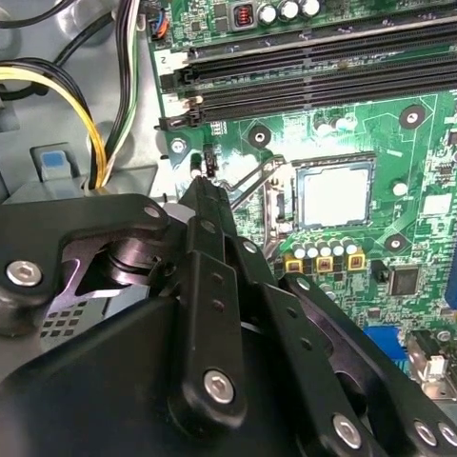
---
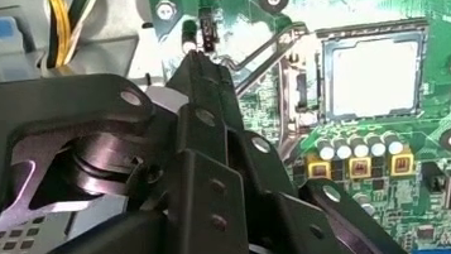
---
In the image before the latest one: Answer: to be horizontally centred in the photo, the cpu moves left.
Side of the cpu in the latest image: right.
